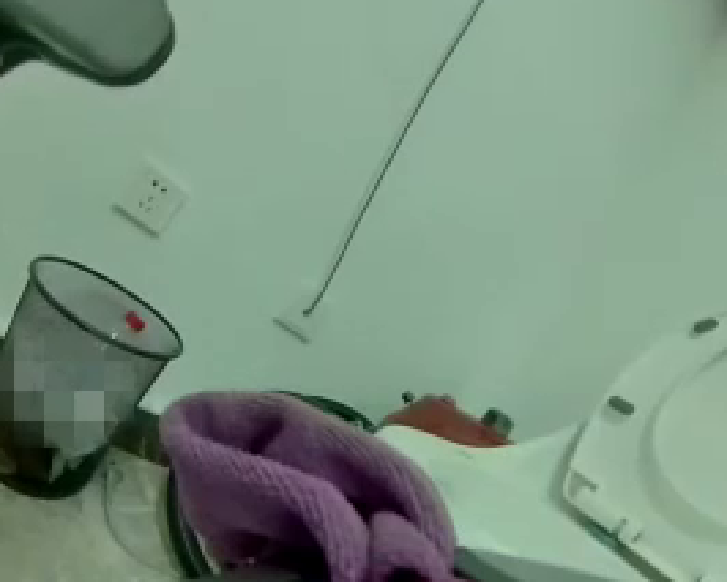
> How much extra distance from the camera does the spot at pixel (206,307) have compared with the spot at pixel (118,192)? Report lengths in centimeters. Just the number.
10.6
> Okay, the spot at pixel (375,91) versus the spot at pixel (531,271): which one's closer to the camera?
spot at pixel (375,91)
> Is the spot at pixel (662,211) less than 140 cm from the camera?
yes
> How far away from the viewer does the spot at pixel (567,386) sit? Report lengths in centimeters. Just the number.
96.3
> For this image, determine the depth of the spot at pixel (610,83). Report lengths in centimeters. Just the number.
99.8
